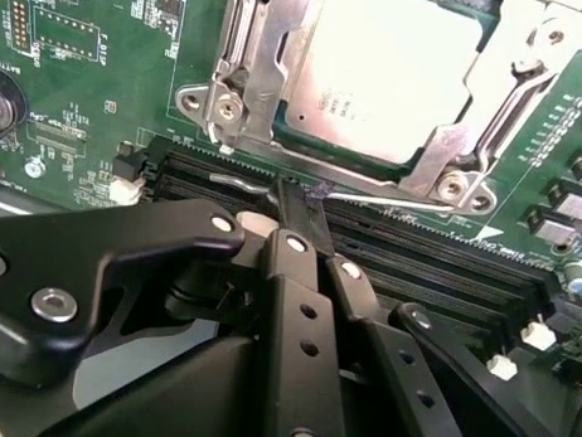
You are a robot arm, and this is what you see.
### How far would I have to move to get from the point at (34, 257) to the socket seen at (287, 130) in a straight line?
It's about 90 mm.

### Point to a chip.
(393, 61)

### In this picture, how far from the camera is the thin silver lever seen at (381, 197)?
163 mm from the camera.

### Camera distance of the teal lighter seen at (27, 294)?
The camera can't see the teal lighter from here.

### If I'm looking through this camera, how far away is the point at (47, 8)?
It's 140 mm away.

